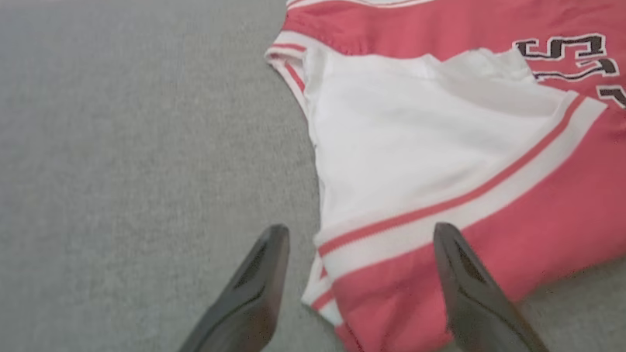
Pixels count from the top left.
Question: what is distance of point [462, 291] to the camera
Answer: The depth is 0.076 m.

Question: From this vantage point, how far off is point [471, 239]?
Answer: 0.131 m.

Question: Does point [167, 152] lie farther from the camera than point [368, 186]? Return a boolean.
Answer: true

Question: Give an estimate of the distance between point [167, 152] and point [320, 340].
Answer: Approximately 0.109 m.

